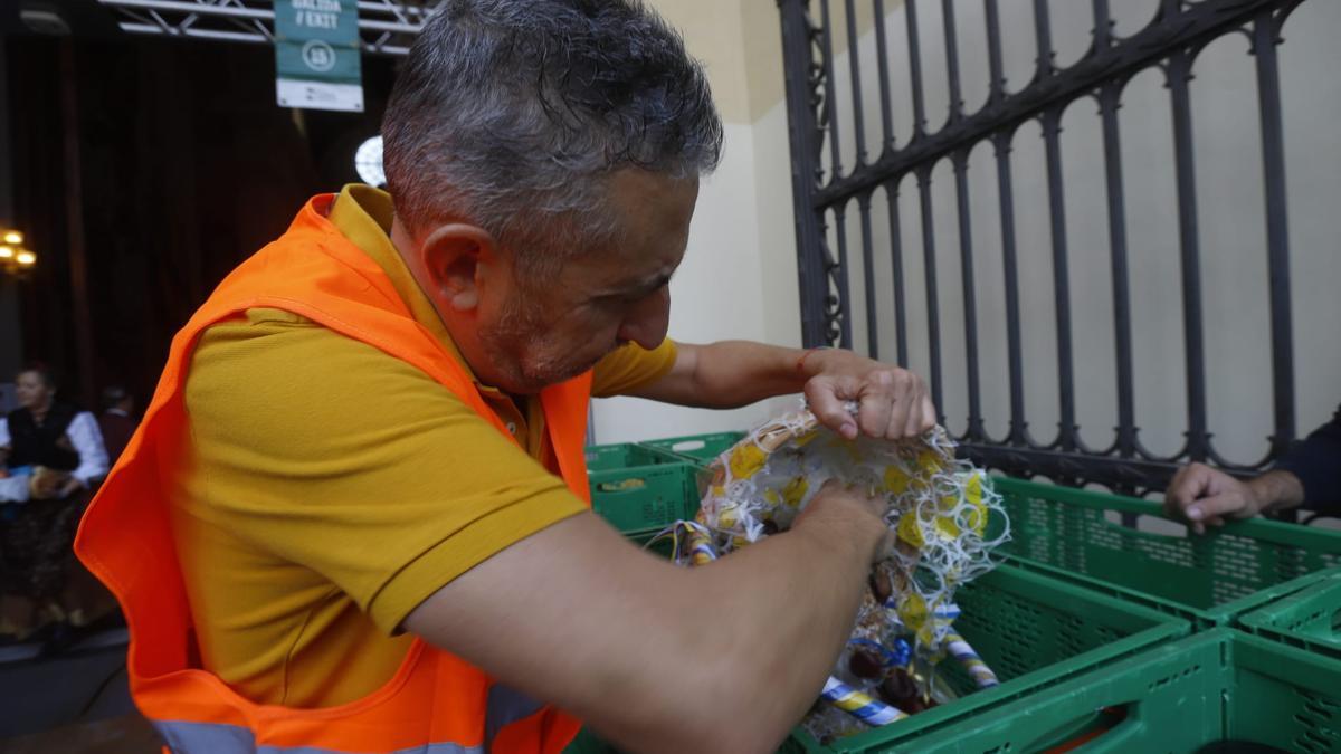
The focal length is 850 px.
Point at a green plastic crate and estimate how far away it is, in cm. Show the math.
Location: (642, 487)
Edges: (588, 471), (697, 505)
Apparent size = √((697 - 588)² + (505 - 471)²) = 114 px
Actual size ≈ 24.6 cm
Depth = focal length · actual size / apparent size = 850 · 24.6 / 114 = 183.4 cm
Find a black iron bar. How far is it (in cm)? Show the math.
Location: (1188, 259)
Edges: (1180, 50), (1200, 456)
Apparent size = √((1200 - 1180)² + (456 - 50)²) = 406 px
Actual size ≈ 80.0 cm
Depth = focal length · actual size / apparent size = 850 · 80.0 / 406 = 167.5 cm
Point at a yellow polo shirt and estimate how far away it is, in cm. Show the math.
Location: (346, 487)
Edges: (214, 668), (450, 342)
Apparent size = √((450 - 214)² + (668 - 342)²) = 402 px
Actual size ≈ 33.4 cm
Depth = focal length · actual size / apparent size = 850 · 33.4 / 402 = 70.6 cm
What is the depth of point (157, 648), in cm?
85.0
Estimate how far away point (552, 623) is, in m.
0.644
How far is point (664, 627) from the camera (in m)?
0.658
